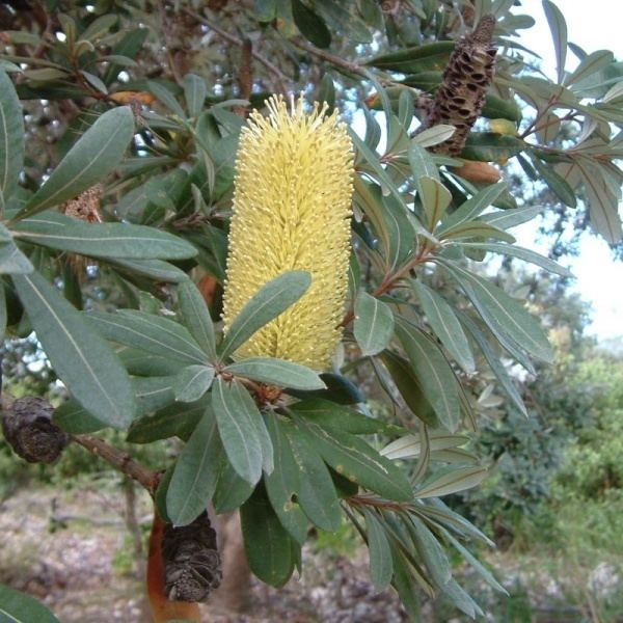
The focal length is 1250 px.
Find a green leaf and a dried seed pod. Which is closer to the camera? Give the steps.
Green leaf: at (103, 239), depth ≈ 59.0 cm
Dried seed pod: at (463, 86), depth ≈ 83.6 cm
Compare the depths: 59.0 < 83.6
Closer to the camera: green leaf
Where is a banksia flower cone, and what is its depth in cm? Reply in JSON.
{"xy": [292, 228], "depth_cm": 66.3}
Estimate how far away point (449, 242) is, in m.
0.72
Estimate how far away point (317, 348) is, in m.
0.69
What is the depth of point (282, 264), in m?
0.66
